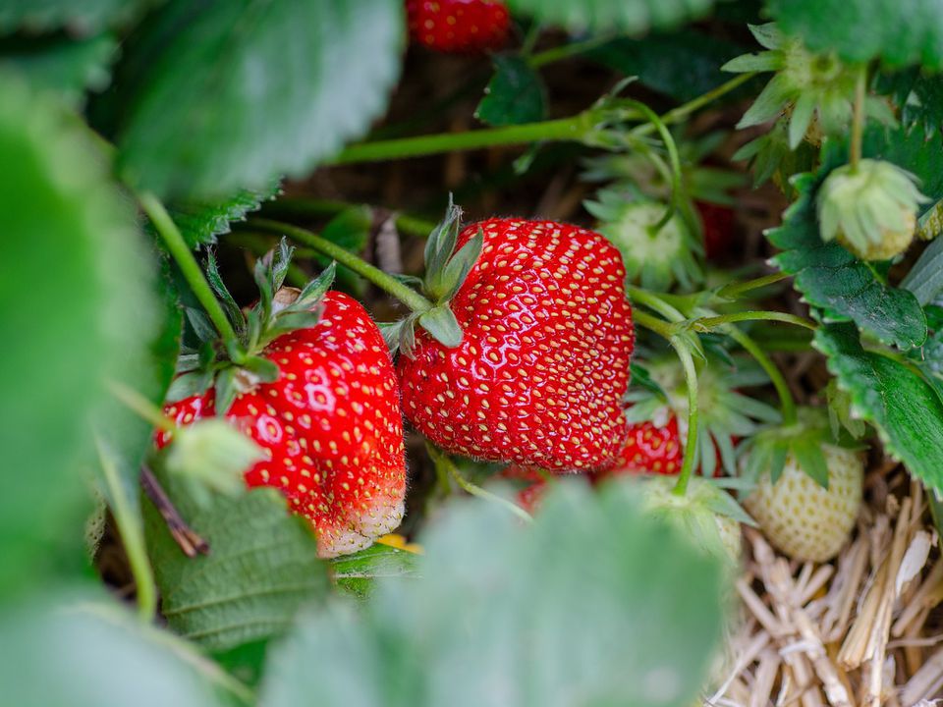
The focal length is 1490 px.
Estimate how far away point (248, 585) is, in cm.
19.3
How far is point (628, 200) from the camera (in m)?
0.27
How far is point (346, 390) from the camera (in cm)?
20.8
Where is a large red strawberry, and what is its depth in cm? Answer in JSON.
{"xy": [322, 423], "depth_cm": 20.6}
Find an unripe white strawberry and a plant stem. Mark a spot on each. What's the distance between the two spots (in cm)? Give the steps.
Unripe white strawberry: pixel (810, 506), depth ~ 25.3 cm
Plant stem: pixel (469, 140), depth ~ 26.3 cm
Gap in the image plane ~ 8.6 cm
Depth gap = 26.3 - 25.3 = 1.0 cm
Distance = sqrt(gap in the image plane**2 + depth gap**2) = sqrt(8.6**2 + 1.0**2) = 8.7 cm
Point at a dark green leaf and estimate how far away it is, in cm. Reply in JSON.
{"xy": [843, 275], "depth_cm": 21.6}
